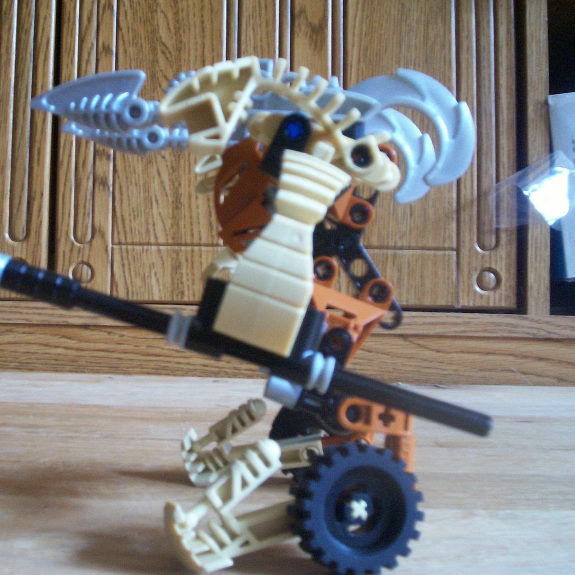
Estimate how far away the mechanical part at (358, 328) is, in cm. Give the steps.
Edge pixels: (314, 258), (409, 471)
Real size ~ 6.3 cm
Apparent size = sqrt((409 - 314)**2 + (471 - 258)**2) = 233 px
Focal length ~ 900 px
Depth = focal length * real size / apparent size = 900 * 6.3 / 233 = 24.3 cm
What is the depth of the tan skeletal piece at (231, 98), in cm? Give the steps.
Edge pixels: (158, 112), (381, 135)
Real size ~ 6.0 cm
Apparent size = sqrt((381 - 158)**2 + (135 - 112)**2) = 224 px
Depth = focal length * real size / apparent size = 900 * 6.0 / 224 = 24.1 cm
